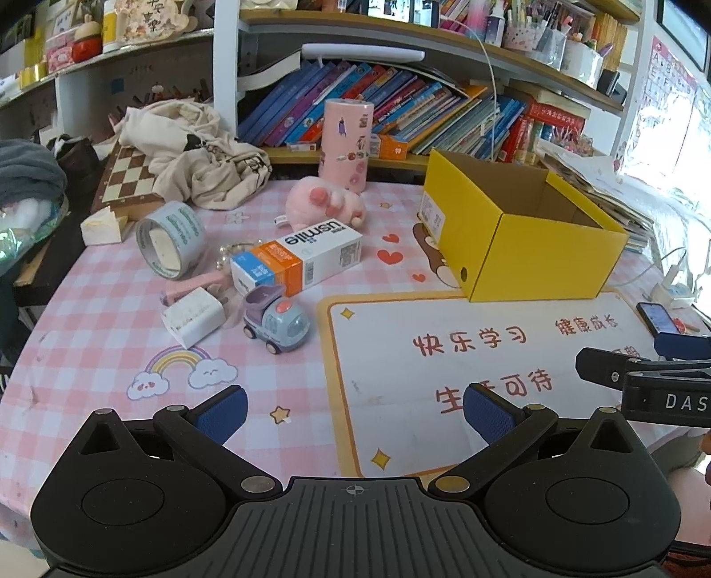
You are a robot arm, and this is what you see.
In terms of distance to the camera, which is greater: the spot at 209,348 or the spot at 329,295? Tell me briefly.
Farther: the spot at 329,295

Looking at this photo, what's the depth of the spot at 569,148, in m? Tell me briefly.
Maybe 0.662 meters.

Where along the depth axis is the spot at 384,445, counting from the camera, in m? Tell me briefly.
About 0.238 meters from the camera.

Checking: how far is the spot at 329,295 from the spot at 209,348, in m? Tell me briefly.
~0.138 meters

0.4 meters — is the spot at 373,447 closer than that to the camera?
Yep

Looking at this photo, what's the depth of the spot at 400,154, in m? Tell me briefly.
0.617 meters, roughly.

How far back from the lens is the spot at 433,142, in m? Tell me briefly.
About 0.662 meters.

